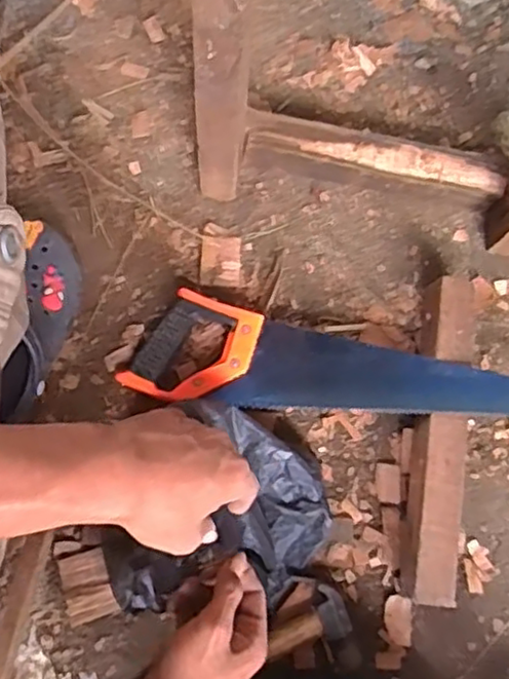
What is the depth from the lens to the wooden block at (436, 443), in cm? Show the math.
Opposite edges: (449, 276), (428, 607)
True size across the view ≈ 33.2 cm
Size in the image = √((449 - 428)² + (607 - 276)²) = 332 px
Focal length ≈ 680 px
Depth = focal length · true size / size in the image = 680 · 33.2 / 332 = 68.0 cm
